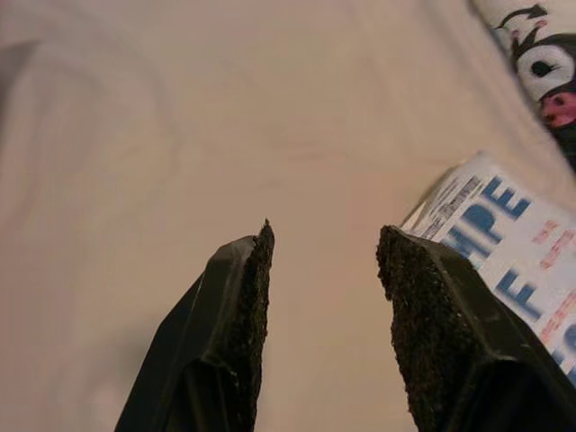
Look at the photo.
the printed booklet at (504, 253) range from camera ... 33.7 centimetres.
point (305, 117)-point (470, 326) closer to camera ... Point (470, 326).
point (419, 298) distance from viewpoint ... 7.9 centimetres.
